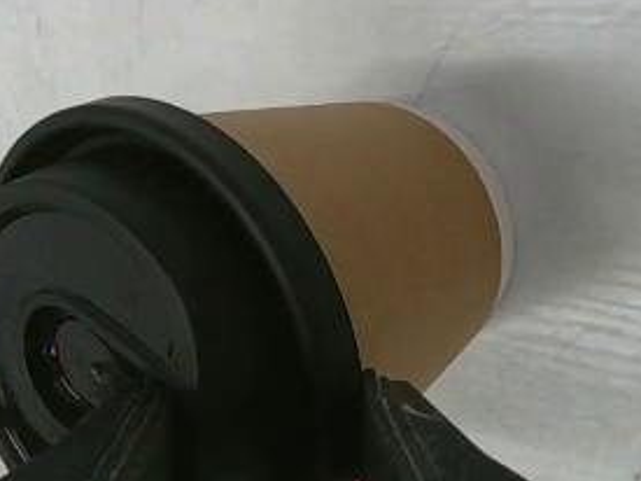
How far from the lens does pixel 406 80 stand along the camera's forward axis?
21.9 centimetres

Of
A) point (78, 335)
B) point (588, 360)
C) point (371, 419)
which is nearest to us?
point (371, 419)

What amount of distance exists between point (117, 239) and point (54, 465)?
4.5 centimetres

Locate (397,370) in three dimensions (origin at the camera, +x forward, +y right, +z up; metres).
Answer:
(0.158, 0.013, -0.022)

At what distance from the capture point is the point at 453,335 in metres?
0.180

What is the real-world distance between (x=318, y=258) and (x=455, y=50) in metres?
0.093

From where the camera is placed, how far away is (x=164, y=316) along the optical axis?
0.132 metres

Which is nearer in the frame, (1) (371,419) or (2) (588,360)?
(1) (371,419)

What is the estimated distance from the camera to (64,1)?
0.285m

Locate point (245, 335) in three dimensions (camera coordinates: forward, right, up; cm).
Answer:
(13.2, -1.1, -1.4)

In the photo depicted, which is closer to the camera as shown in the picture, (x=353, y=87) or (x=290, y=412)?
(x=290, y=412)

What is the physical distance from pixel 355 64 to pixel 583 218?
0.067 metres

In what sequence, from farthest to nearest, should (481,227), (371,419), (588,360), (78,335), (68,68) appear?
(68,68) → (588,360) → (481,227) → (78,335) → (371,419)

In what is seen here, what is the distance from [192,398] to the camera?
130 mm

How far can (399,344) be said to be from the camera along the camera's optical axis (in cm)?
15.7

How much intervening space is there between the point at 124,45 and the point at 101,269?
0.151 m

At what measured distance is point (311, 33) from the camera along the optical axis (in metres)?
0.232

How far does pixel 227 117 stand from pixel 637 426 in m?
0.118

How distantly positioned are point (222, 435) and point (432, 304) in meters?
0.052

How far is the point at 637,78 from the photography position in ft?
0.615

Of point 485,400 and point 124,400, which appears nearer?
point 124,400

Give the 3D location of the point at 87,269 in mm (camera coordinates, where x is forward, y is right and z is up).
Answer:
(141, -36, -5)

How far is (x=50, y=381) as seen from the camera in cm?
16.1
